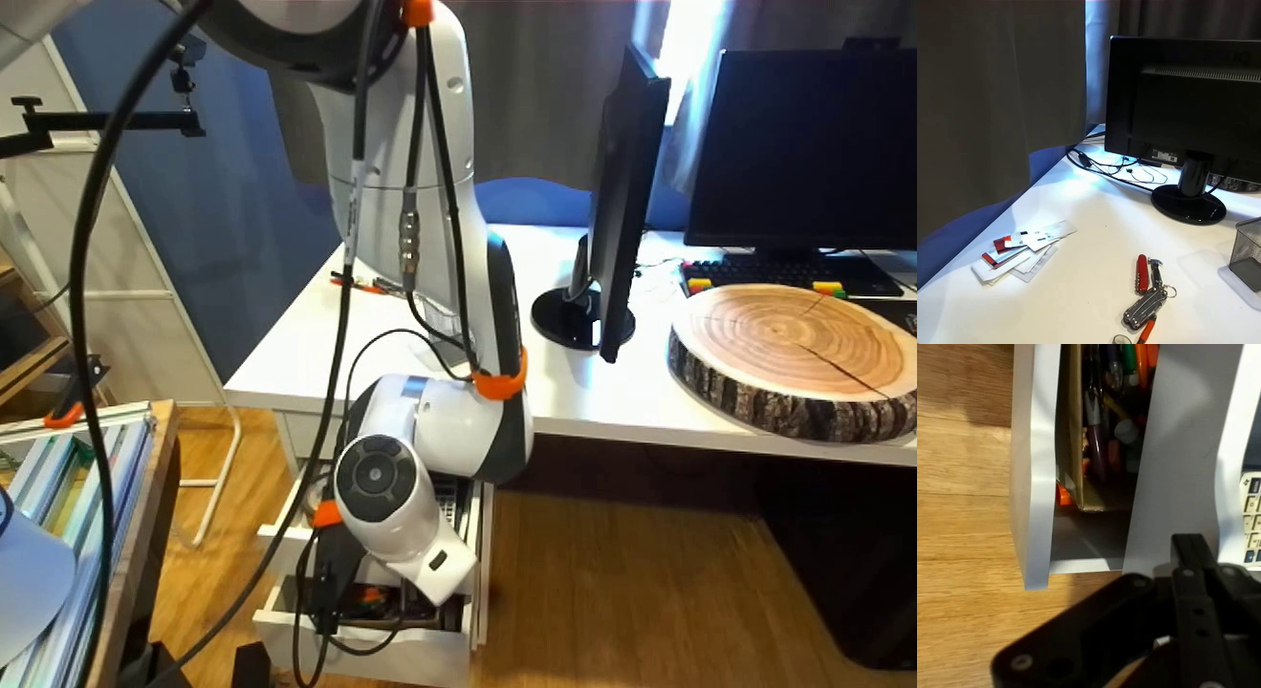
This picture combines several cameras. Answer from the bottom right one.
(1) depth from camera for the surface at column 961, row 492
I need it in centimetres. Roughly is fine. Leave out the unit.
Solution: 68
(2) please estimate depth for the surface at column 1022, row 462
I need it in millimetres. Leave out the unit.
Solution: 271
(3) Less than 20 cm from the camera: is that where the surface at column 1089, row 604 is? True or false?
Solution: true
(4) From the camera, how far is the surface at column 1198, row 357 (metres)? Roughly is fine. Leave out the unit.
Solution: 0.18
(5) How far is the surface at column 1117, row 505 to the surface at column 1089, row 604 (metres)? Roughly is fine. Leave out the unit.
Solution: 0.18
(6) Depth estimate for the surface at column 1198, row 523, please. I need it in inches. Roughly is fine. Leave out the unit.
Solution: 7
